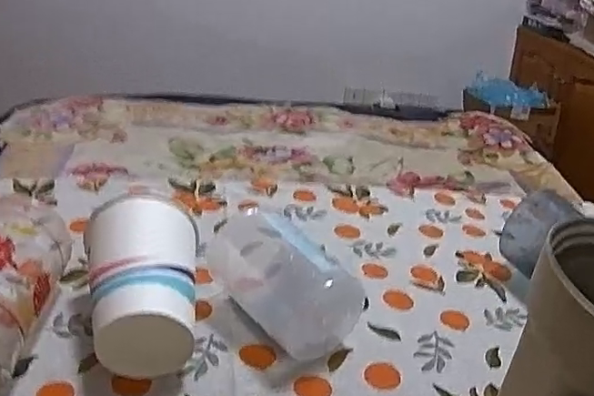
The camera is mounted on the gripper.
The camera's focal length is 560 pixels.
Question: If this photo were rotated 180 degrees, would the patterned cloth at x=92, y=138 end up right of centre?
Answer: yes

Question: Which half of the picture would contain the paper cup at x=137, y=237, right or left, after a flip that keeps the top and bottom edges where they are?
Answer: right

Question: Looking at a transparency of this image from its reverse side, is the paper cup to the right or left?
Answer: right

